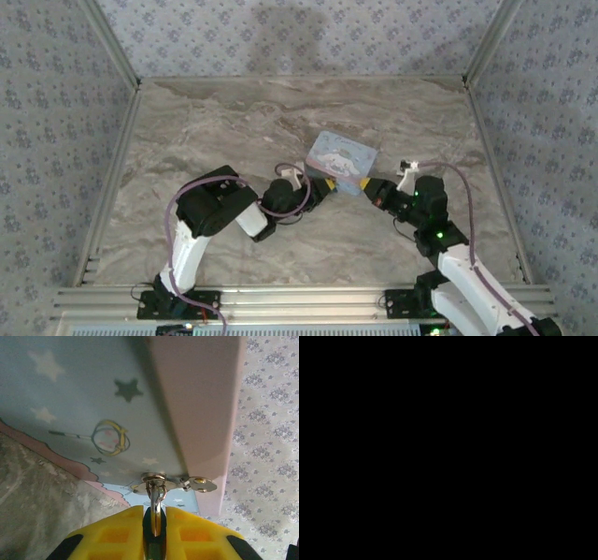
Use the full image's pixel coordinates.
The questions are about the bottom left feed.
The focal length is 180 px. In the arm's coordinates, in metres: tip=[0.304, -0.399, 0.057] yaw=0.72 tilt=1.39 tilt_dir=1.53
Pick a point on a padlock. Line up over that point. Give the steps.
Padlock: at (154, 525)
Going straight down, the gripper lands at: (86, 516)
Error right in the image ≈ -0.016 m, after correcting for the viewing angle (in raw pixels, the point is right of the landing spot)
Error up in the image ≈ -0.003 m
Image right, in the arm's axes = (cos(yaw), sin(yaw)) = (cos(0.72), sin(0.72)) = (0.752, 0.659)
Image up, in the arm's axes = (-sin(yaw), cos(yaw)) = (-0.659, 0.752)
Move = error right · image right + error up · image up = -0.016 · (0.752, 0.659) + (-0.003) · (-0.659, 0.752) = (-0.010, -0.013) m
New position = tip + move = (0.304, -0.399) + (-0.010, -0.013) = (0.294, -0.412) m
Length of the move = √((-0.010)² + (-0.013)²) = 0.016 m
Lined up to begin with (within 0.02 m)? 0.016 < 0.02, so yes
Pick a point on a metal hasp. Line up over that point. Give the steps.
Metal hasp: at (154, 486)
Going straight down, the gripper lands at: (86, 516)
Error right in the image ≈ -0.014 m, after correcting for the viewing angle (in raw pixels, the point is right of the landing spot)
Error up in the image ≈ 0.013 m
Image right, in the arm's axes = (cos(yaw), sin(yaw)) = (cos(0.72), sin(0.72)) = (0.752, 0.659)
Image up, in the arm's axes = (-sin(yaw), cos(yaw)) = (-0.659, 0.752)
Move = error right · image right + error up · image up = -0.014 · (0.752, 0.659) + 0.013 · (-0.659, 0.752) = (-0.019, 0.001) m
New position = tip + move = (0.304, -0.399) + (-0.019, 0.001) = (0.285, -0.398) m
Length of the move = √((-0.019)² + 0.001²) = 0.019 m
Lined up to begin with (within 0.02 m)? 0.019 < 0.02, so yes
